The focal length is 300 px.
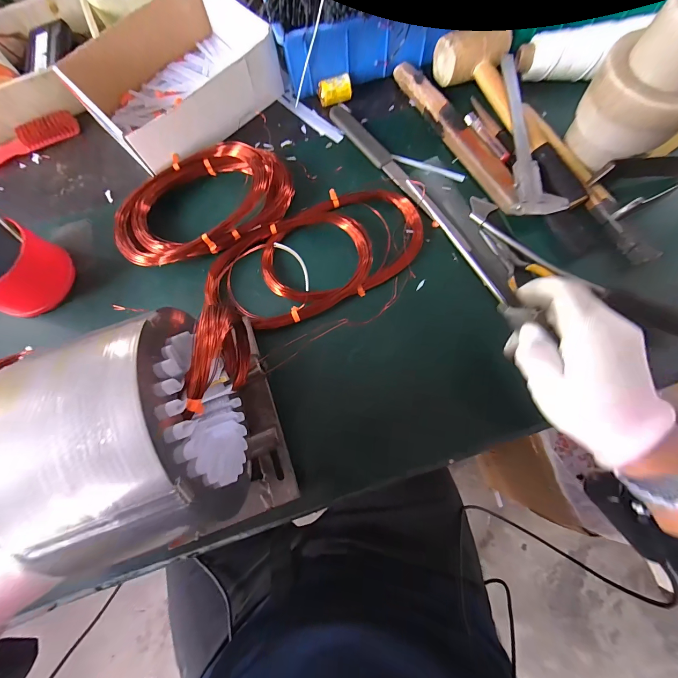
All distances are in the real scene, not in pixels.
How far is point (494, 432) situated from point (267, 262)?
1.098ft

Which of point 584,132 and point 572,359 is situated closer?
point 572,359

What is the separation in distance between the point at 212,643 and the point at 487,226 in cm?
62.4

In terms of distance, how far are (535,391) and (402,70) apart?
48.0 centimetres

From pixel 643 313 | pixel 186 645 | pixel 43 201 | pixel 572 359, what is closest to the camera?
pixel 572 359

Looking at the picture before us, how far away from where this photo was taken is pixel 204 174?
0.424 m

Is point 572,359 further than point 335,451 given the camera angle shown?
No

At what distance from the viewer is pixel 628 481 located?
217mm

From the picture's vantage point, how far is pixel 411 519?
1.458 ft

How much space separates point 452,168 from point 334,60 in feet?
0.742

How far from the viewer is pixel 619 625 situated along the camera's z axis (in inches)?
36.70

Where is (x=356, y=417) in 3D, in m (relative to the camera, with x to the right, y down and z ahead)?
(0.023, 0.103, 0.396)

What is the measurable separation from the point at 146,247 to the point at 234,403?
0.866 ft

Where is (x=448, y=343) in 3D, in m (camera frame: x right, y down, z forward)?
(0.133, 0.006, 0.367)

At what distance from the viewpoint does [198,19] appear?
46.9cm

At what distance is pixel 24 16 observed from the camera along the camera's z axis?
0.476 m

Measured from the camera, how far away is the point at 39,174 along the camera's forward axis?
1.501 feet

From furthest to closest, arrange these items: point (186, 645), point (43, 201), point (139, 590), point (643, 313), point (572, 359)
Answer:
point (139, 590) > point (43, 201) > point (186, 645) > point (643, 313) > point (572, 359)

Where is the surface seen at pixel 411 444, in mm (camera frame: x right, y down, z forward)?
(90, 132, 377)

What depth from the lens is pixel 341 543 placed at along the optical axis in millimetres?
424

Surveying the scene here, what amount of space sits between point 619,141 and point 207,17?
1.995 feet

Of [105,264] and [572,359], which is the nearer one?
[572,359]

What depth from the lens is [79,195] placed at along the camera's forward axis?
1.466 feet
